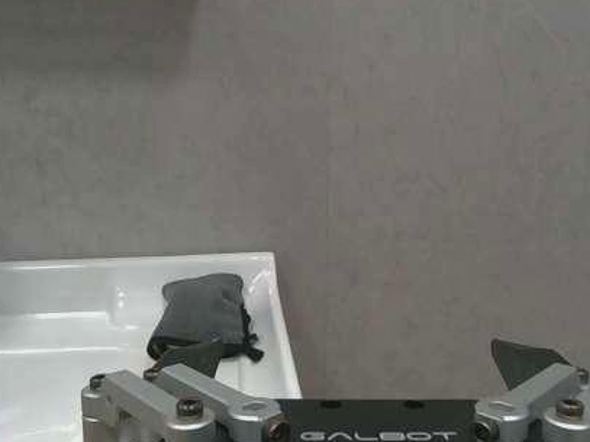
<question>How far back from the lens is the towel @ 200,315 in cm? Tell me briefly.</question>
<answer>68.0 cm or so.</answer>
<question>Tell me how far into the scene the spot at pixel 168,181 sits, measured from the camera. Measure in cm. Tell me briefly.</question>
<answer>77.9 cm or so.</answer>
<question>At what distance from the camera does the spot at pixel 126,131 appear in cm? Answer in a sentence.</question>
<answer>It's 75.4 cm away.</answer>
